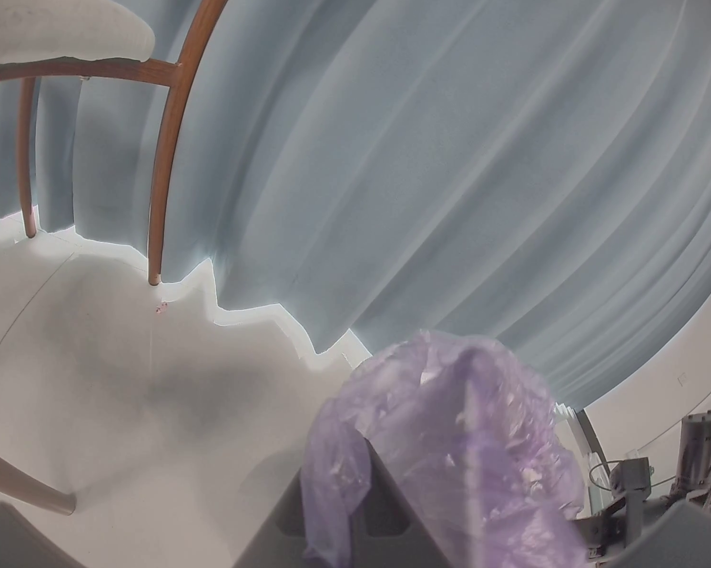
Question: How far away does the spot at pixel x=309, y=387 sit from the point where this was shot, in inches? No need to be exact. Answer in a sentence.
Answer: The distance between the lens and the spot at pixel x=309, y=387 is 19 in.

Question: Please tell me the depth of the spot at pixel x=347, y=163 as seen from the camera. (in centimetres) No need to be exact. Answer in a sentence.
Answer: Seen from the camera, the spot at pixel x=347, y=163 lies at a depth of 36 cm.

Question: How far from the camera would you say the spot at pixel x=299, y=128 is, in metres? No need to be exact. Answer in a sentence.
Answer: The distance from the camera to the spot at pixel x=299, y=128 is 0.27 m.

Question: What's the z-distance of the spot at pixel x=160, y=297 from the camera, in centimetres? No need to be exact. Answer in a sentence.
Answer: The spot at pixel x=160, y=297 sits 40 cm from the camera.

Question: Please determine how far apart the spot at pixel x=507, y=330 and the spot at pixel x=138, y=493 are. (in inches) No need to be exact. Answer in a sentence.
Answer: The distance of the spot at pixel x=507, y=330 from the spot at pixel x=138, y=493 is about 36 in.

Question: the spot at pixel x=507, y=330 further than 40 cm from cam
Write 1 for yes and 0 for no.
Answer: 1

